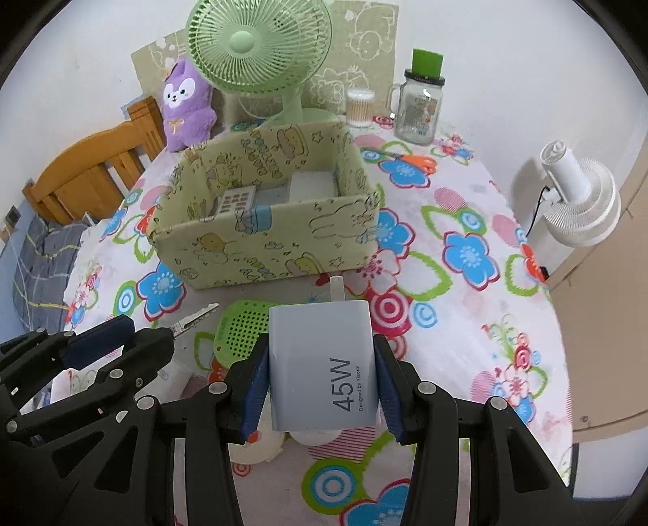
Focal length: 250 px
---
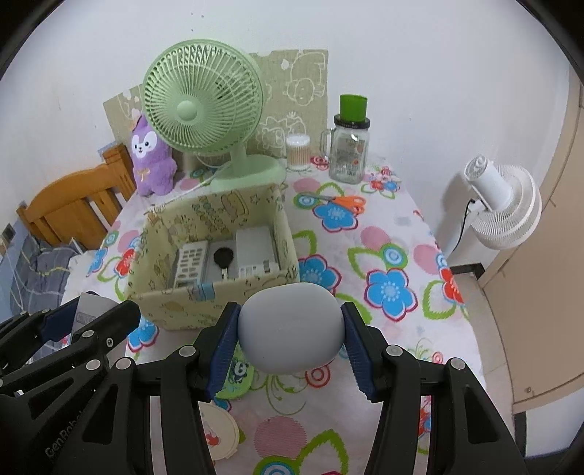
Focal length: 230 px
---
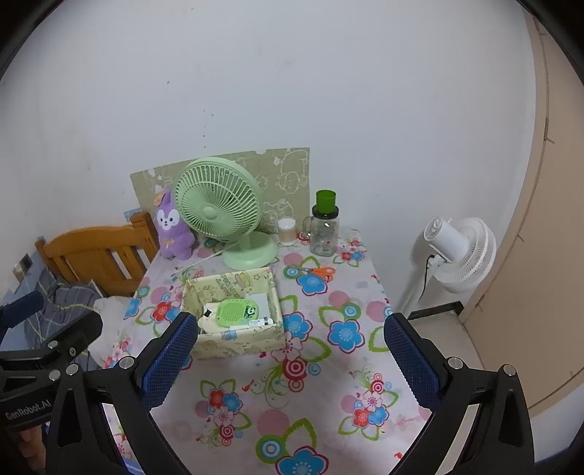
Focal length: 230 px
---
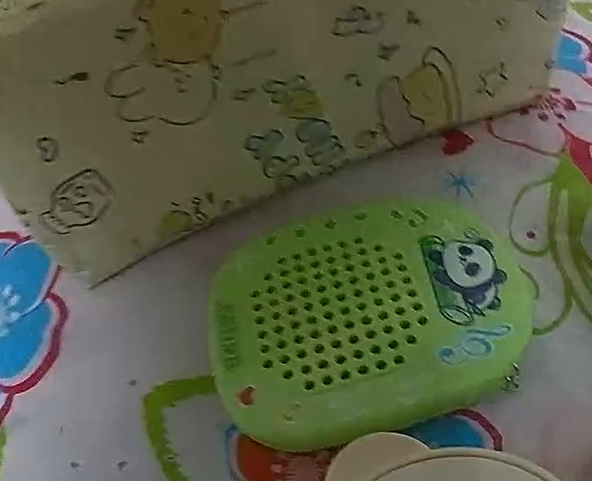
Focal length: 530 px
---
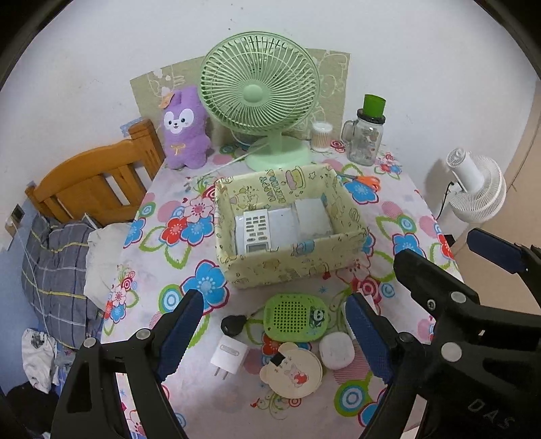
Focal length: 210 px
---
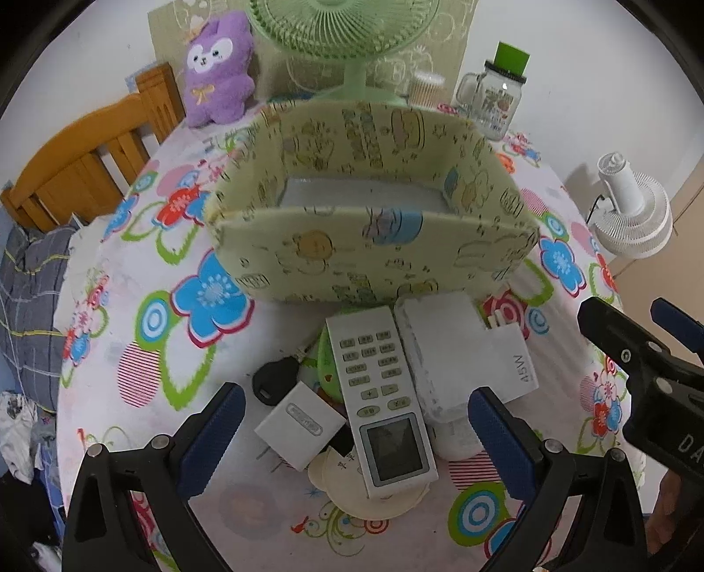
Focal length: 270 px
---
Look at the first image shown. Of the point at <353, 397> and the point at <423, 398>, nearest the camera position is the point at <423, 398>.
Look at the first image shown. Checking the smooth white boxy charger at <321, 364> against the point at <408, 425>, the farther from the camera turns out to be the smooth white boxy charger at <321, 364>.
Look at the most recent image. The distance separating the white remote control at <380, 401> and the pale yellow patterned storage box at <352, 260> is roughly 8.4 cm.
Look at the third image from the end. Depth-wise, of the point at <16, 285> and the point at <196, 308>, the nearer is the point at <196, 308>.
